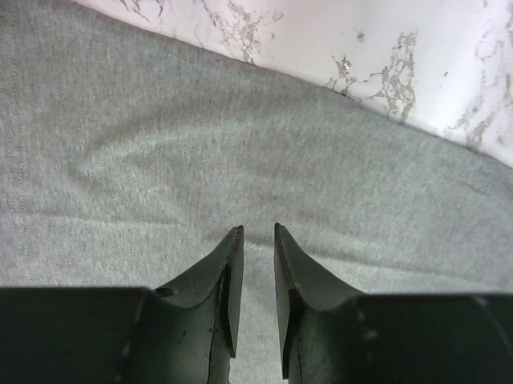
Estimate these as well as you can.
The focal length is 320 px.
the grey cloth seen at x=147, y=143 left or right of hand = left
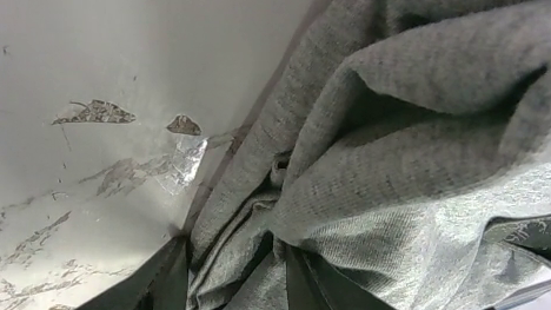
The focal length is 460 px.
the grey cloth seen at x=438, y=106 left or right of hand = right
